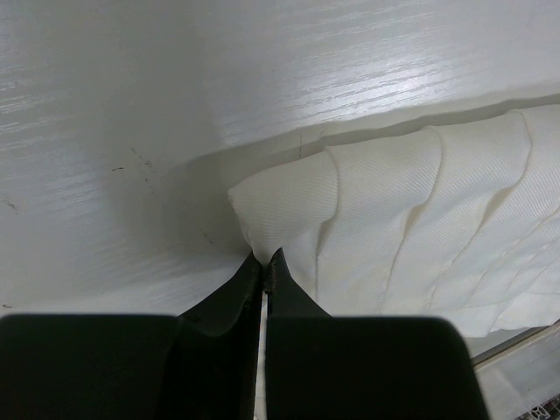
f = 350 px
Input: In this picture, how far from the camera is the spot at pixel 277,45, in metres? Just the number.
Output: 0.099
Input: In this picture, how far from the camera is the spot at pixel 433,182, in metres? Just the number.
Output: 0.139
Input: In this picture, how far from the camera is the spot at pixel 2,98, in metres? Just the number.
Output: 0.083
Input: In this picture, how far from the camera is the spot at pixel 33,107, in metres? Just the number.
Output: 0.086
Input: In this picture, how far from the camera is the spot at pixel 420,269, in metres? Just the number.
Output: 0.181
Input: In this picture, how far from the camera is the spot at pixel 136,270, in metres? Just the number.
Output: 0.130
